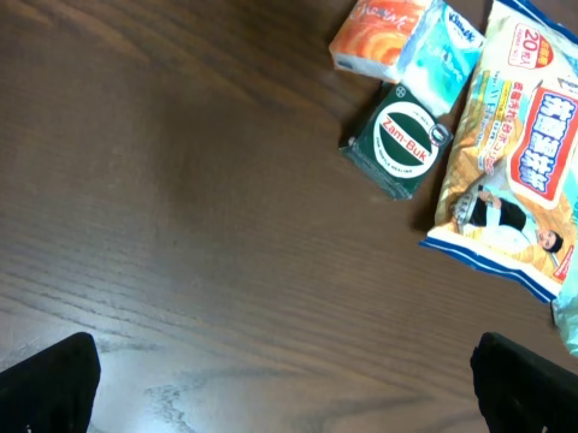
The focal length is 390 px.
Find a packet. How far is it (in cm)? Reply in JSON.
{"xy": [526, 146], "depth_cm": 30.0}
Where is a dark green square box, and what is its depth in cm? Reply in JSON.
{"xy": [397, 144], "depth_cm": 28.5}
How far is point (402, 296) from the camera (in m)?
0.315
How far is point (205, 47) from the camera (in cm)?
27.1
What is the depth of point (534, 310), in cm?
35.2
